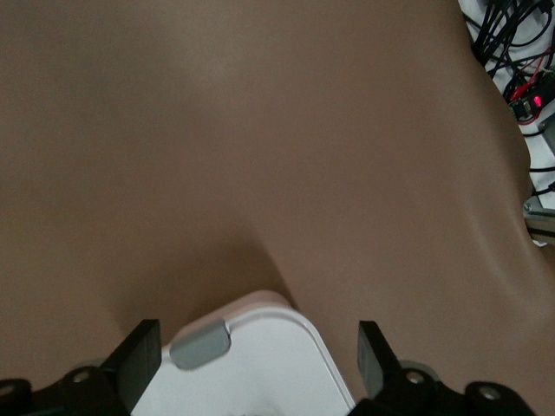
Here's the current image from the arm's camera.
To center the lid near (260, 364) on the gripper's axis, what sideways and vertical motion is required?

left 0.5 inches, down 4.8 inches

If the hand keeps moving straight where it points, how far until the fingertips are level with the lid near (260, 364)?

7.6 inches

